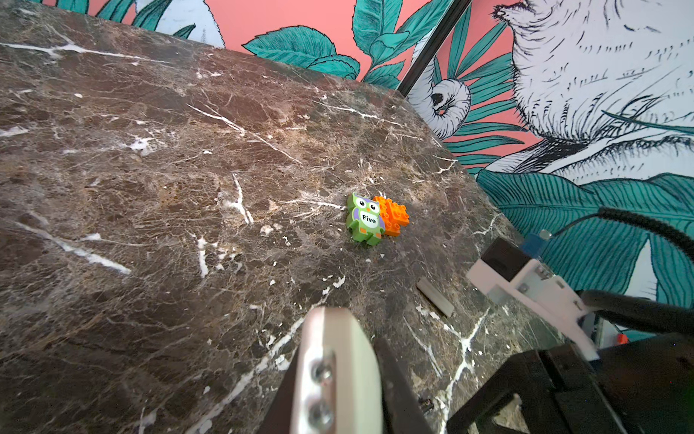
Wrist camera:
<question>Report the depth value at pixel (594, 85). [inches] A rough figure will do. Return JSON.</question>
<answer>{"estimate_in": 22}</answer>
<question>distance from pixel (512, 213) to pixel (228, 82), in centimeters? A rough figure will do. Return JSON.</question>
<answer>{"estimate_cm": 74}</answer>
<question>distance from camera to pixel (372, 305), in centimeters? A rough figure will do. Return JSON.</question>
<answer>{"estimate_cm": 31}</answer>
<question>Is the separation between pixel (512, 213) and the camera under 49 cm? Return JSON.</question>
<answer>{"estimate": false}</answer>
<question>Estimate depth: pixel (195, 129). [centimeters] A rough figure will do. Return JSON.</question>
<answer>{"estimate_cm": 32}</answer>
